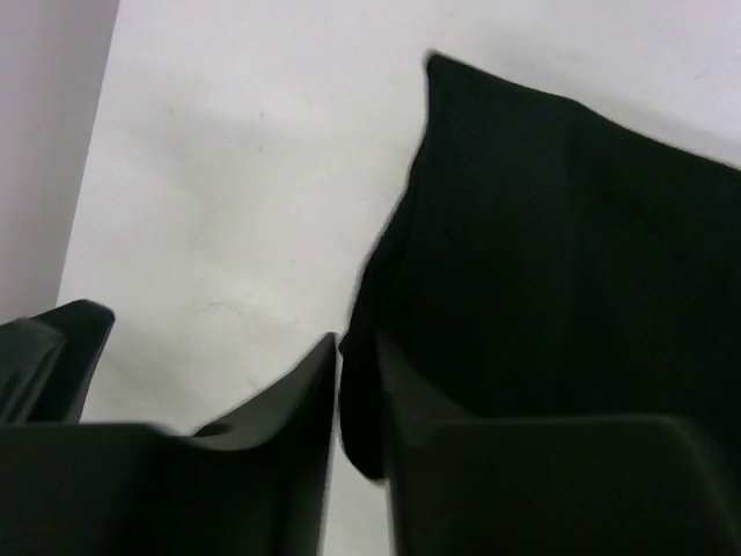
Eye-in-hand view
* **lateral correction for the black fabric @ (x=551, y=272) (inches):** 4 right
* **depth to the black fabric @ (x=551, y=272) (inches):** 9
